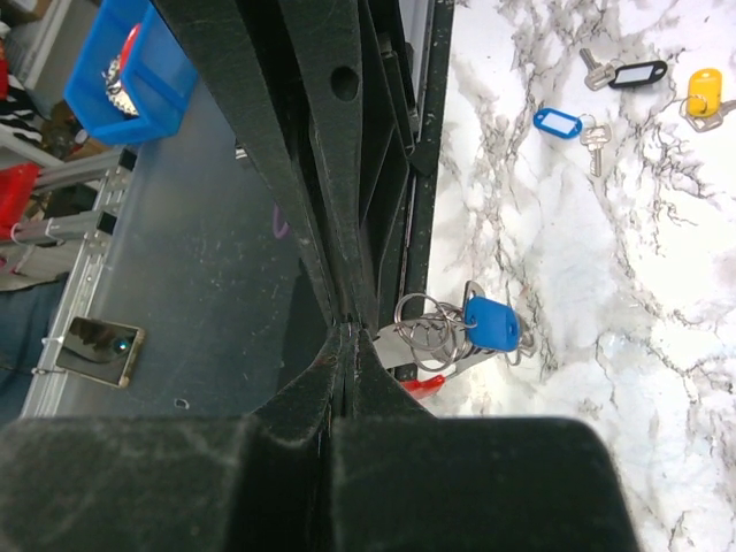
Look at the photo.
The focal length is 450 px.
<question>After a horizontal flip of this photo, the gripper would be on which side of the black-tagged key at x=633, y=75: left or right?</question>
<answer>Right.</answer>
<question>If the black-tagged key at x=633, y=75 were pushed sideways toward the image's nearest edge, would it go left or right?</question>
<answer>Right.</answer>
